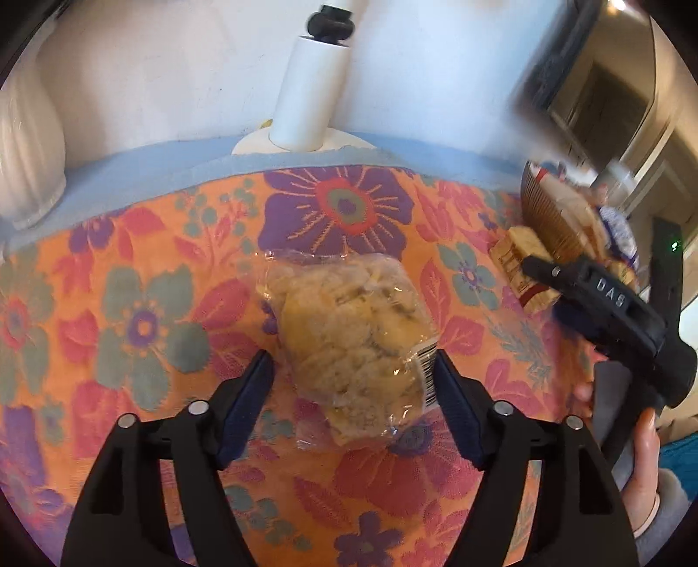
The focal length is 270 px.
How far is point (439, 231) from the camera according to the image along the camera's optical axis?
0.207m

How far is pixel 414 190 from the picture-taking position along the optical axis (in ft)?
0.679

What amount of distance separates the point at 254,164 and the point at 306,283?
0.105 metres

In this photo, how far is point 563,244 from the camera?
0.194 m

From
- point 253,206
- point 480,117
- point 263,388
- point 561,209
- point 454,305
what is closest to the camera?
point 263,388

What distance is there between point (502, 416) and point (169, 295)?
152 millimetres

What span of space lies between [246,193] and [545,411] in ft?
0.860

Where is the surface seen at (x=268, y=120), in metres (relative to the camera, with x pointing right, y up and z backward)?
(-0.086, 0.178, -0.234)

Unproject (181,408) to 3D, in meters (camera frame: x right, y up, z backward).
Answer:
(-0.073, -0.052, -0.091)

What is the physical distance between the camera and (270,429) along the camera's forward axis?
10.1 cm

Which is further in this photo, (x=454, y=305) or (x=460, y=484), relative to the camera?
(x=454, y=305)

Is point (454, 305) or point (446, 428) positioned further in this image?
point (454, 305)

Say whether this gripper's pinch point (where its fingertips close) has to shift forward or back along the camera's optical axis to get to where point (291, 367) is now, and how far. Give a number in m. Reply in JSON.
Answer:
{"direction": "back", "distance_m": 0.022}

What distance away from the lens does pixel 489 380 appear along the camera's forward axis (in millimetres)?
150

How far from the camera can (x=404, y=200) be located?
0.638ft

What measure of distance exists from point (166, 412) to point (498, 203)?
38.1cm

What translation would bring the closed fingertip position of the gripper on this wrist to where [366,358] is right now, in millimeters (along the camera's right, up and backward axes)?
(6, 8, 30)

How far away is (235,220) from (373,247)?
0.086m

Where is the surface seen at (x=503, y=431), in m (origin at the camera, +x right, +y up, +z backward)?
(0.045, -0.042, -0.061)

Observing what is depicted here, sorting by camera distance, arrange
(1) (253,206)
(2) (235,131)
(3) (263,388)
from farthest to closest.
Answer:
(2) (235,131)
(1) (253,206)
(3) (263,388)

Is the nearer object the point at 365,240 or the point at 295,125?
the point at 365,240

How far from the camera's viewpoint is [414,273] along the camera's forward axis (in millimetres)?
174

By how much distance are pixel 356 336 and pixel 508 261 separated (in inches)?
7.12

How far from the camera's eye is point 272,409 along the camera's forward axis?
0.106 m

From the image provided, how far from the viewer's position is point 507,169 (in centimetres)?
45.7

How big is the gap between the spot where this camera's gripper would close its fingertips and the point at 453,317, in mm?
80

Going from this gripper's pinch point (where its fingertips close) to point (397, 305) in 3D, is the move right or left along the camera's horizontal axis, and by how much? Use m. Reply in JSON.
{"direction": "right", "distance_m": 0.019}
